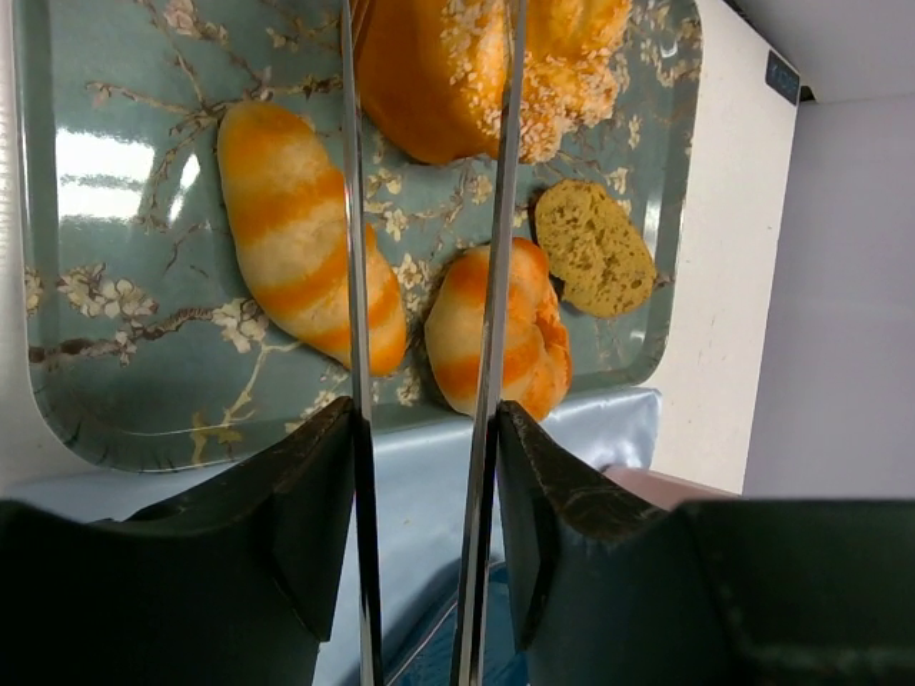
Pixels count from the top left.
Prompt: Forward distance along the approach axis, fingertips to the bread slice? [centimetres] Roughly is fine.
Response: The approach depth from the fingertips to the bread slice is about 20 cm.

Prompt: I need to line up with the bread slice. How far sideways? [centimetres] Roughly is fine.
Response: Measured left/right from the fingertips, the bread slice sits 10 cm to the right.

